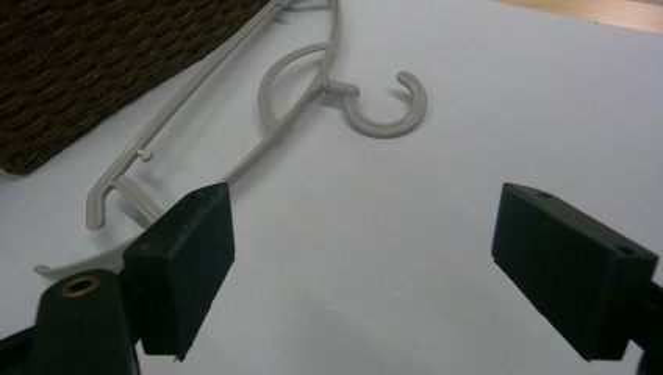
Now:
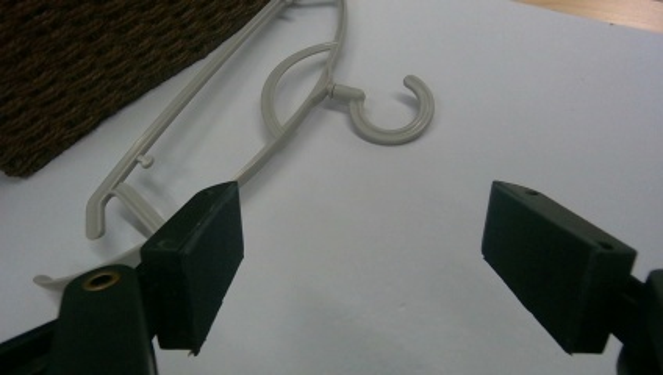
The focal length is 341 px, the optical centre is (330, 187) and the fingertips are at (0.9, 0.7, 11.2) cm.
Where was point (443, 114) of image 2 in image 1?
[436, 109]
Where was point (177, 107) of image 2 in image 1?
[176, 104]
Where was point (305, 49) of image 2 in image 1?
[300, 49]
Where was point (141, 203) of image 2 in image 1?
[141, 196]
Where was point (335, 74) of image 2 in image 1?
[330, 72]
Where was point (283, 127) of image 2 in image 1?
[280, 122]
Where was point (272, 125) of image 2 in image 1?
[270, 120]
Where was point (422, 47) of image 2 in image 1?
[415, 46]
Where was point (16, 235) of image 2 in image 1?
[16, 227]
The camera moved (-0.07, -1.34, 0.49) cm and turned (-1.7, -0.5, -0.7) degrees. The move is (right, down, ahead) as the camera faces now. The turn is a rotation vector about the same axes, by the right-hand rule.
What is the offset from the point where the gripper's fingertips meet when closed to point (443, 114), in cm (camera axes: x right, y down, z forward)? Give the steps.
In image 1: (436, 109)
Lens distortion: small
With the camera's turn undone = (436, 109) rotated by (1.7, 0.5, 0.7) degrees = (441, 99)
Parallax in y = 99 - 114 = -15 px
Pixels from centre = 99 - 187 = -88 px
Depth = (focal length * move down - pixels from centre * move ahead) / parallax = (341 * (-1.34) - (-88) * 0.49) / (-15) = (-456.94 - (-43.12)) / (-15) = -413.82 / (-15) = 27.6 cm
Right of the camera = (x - centre x) * depth / focal length = (443 - 330) * 27.6 / 341 = 9.1 cm
Down from the camera = (y - centre y) * depth / focal length = (114 - 187) * 27.6 / 341 = -5.9 cm
Offset = (right, down, depth) - fingertips = (9.1, -5.9, 27.6) - (0.9, 0.7, 11.2) = (8.2, -6.6, 16.4) cm
Between the fingers? no
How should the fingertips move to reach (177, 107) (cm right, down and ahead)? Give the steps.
In image 1: (176, 104)
Lens distortion: small
With the camera's turn undone = (176, 104) rotated by (1.7, 0.5, 0.7) degrees = (179, 92)
Parallax in y = 92 - 107 = -15 px
Pixels from centre = 92 - 187 = -95 px
Depth = (focal length * move down - pixels from centre * move ahead) / parallax = (341 * (-1.34) - (-95) * 0.49) / (-15) = (-456.94 - (-46.55)) / (-15) = -410.39 / (-15) = 27.4 cm
Right of the camera ~ -12.4 cm
Down from the camera ~ -6.5 cm
Offset = (right, down, depth) - fingertips = (-12.4, -6.5, 27.4) - (0.9, 0.7, 11.2) = (-13.3, -7.2, 16.2) cm
Between the fingers? no
